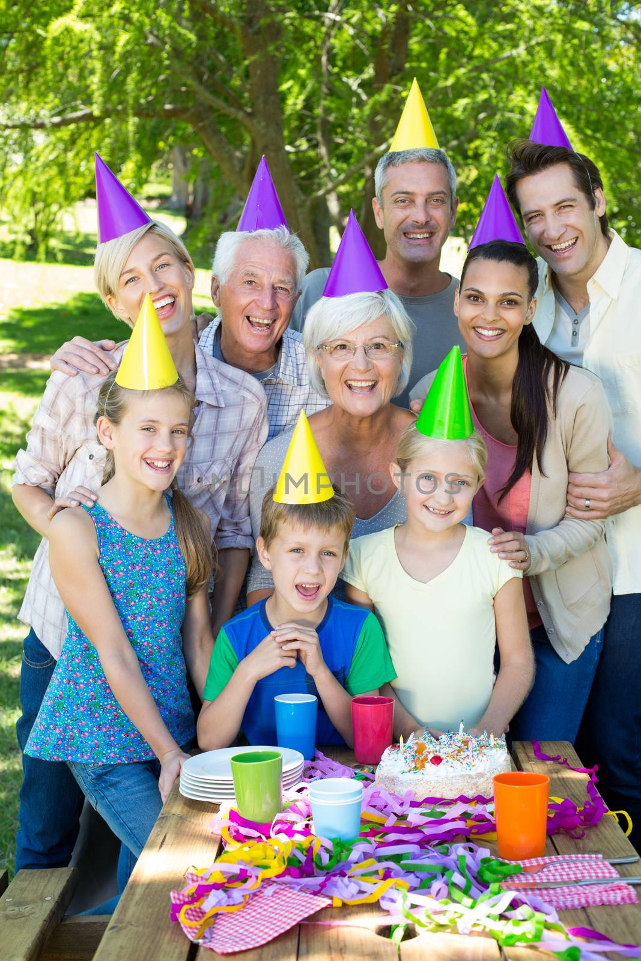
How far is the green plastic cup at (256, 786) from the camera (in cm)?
189.5
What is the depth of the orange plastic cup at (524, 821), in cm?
182.3
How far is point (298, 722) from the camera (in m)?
2.229
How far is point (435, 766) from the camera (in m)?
2.086
